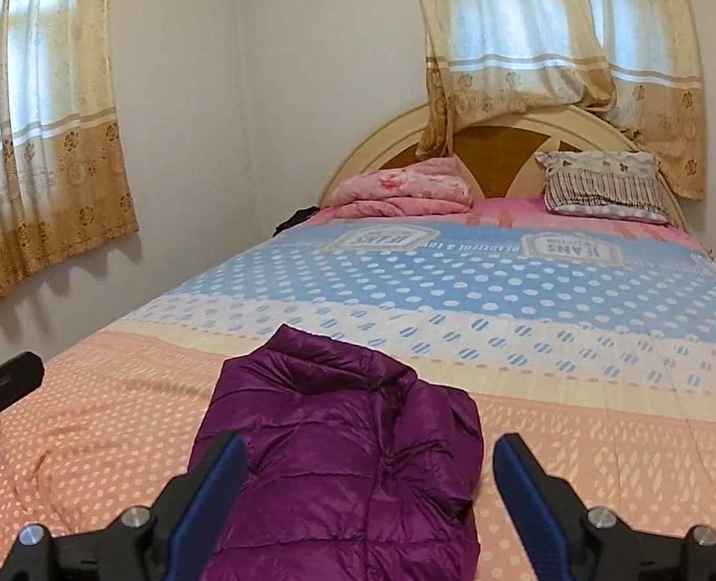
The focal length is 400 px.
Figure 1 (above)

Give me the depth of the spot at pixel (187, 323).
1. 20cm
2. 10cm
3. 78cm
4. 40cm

3

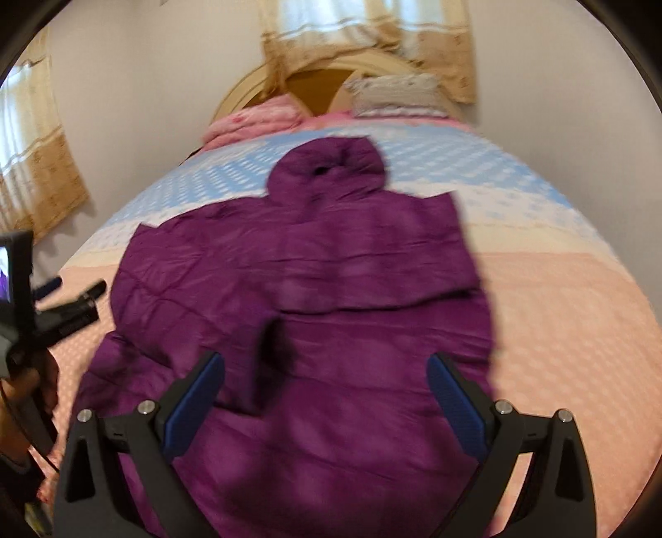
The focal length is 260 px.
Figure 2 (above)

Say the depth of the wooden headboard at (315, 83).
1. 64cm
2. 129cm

2

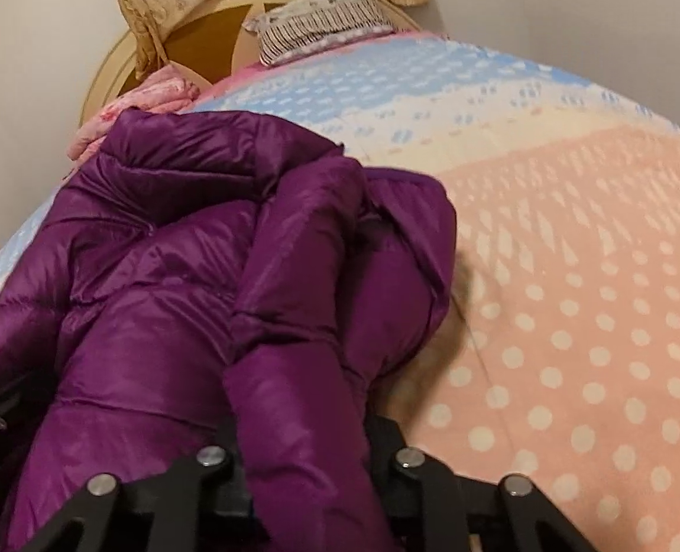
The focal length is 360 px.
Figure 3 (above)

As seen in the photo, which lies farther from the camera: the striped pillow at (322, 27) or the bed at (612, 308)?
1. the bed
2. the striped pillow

2

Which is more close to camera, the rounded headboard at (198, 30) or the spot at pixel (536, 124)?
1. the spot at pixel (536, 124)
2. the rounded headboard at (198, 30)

1

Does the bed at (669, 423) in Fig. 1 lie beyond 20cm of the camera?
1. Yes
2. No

1

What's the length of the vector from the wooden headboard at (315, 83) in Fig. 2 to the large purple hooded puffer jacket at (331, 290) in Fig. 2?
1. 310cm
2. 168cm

2

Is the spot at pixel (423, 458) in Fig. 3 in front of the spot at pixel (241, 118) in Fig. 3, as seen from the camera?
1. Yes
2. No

1

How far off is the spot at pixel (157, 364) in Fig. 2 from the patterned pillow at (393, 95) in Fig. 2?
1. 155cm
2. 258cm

1

